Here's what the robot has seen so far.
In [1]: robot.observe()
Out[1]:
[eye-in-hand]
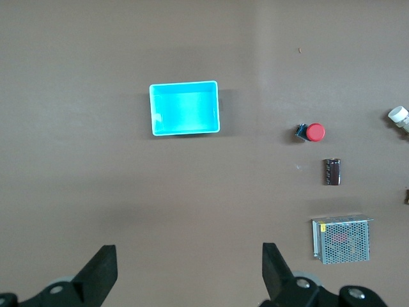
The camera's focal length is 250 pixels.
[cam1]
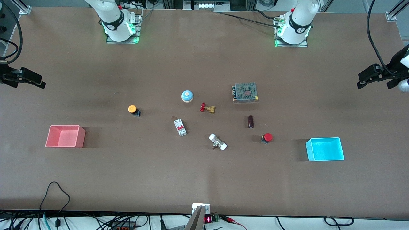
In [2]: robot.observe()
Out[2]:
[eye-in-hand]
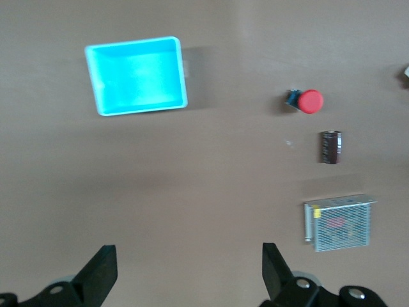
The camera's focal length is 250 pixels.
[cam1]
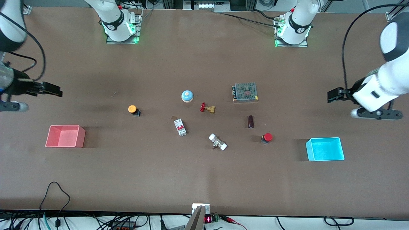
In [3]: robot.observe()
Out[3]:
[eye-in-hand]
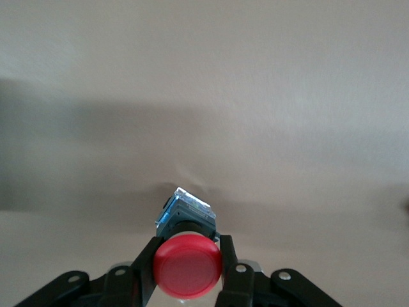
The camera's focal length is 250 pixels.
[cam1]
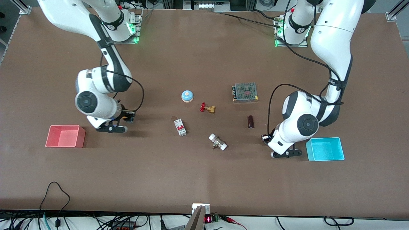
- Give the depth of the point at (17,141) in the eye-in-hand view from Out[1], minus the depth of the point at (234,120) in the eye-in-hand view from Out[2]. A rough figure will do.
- 13 centimeters.
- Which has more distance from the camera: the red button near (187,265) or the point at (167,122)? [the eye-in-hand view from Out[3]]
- The point at (167,122).
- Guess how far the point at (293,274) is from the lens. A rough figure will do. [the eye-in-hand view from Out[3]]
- 11 centimeters.
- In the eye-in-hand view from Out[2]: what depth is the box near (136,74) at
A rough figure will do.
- 46 centimeters.
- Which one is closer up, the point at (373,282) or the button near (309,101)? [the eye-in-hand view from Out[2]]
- The button near (309,101).
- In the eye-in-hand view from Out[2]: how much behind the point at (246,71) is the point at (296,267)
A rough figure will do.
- 11 centimeters.
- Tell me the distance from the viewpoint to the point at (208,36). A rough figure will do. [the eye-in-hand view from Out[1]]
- 58 centimeters.
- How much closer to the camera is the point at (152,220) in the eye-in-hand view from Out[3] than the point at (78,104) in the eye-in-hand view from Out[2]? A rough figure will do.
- 25 centimeters.
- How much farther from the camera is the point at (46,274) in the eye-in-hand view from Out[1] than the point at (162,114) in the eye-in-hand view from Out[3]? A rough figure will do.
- 43 centimeters.
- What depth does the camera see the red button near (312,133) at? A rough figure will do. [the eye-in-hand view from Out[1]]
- 52 centimeters.
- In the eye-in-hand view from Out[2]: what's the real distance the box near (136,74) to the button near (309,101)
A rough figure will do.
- 31 centimeters.
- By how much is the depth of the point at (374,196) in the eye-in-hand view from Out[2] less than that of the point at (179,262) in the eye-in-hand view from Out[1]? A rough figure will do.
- 10 centimeters.
